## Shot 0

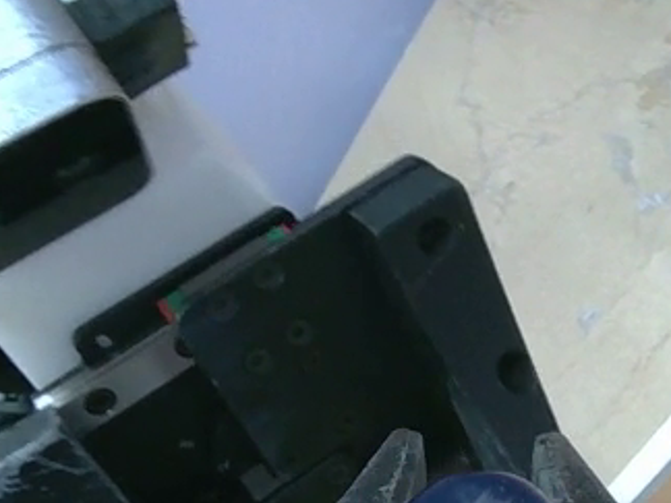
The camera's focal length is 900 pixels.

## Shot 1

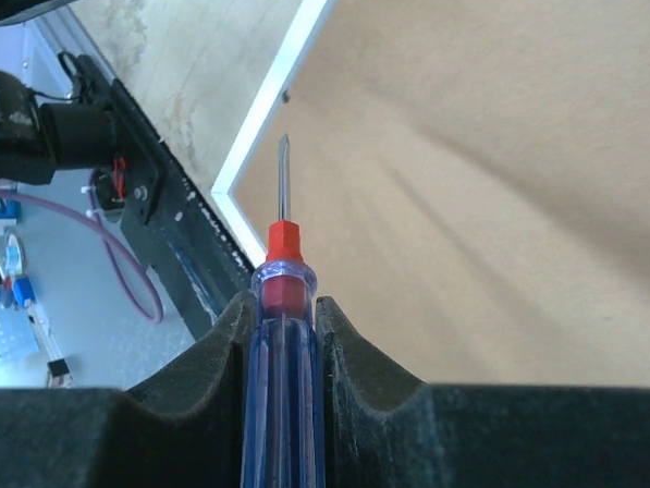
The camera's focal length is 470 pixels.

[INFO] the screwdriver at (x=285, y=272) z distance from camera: 14.0 cm
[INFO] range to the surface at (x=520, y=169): 19.7 cm
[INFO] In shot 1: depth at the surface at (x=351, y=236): 26.6 cm
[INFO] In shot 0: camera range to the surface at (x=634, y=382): 41.8 cm
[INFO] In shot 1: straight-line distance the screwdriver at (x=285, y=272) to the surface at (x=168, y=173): 30.7 cm
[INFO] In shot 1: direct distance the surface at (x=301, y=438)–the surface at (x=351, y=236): 16.9 cm
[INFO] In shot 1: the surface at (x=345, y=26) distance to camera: 24.5 cm
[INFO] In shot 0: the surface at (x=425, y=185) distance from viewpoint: 17.8 cm
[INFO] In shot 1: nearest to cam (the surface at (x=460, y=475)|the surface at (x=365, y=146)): the surface at (x=460, y=475)
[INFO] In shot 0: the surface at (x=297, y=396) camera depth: 18.2 cm
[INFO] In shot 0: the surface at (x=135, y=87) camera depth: 16.0 cm
